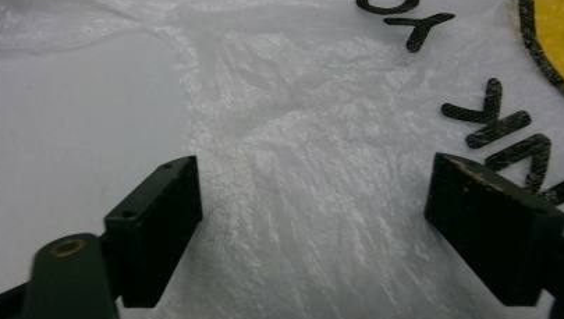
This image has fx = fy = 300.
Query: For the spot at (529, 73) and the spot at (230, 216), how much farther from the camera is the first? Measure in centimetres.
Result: approximately 2.1 cm
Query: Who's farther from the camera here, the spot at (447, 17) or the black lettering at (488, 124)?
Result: the spot at (447, 17)
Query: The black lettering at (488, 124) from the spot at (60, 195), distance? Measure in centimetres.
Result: approximately 20.2 cm
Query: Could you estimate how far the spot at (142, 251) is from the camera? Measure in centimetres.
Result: approximately 7.0 cm
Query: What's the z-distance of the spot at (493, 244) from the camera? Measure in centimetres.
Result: approximately 7.6 cm
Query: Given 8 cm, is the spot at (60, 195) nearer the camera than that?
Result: nope
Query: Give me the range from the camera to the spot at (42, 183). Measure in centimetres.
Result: approximately 14.1 cm
